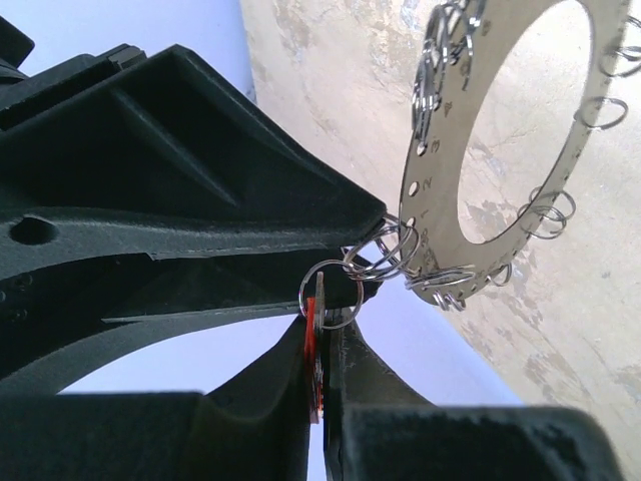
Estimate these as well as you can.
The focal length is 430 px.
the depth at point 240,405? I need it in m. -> 0.071 m
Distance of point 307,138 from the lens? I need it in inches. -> 29.3 in
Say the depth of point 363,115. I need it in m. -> 0.557 m
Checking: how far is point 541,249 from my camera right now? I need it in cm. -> 41.5 cm
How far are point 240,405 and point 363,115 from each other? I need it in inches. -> 20.7 in
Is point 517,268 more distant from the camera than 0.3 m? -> yes
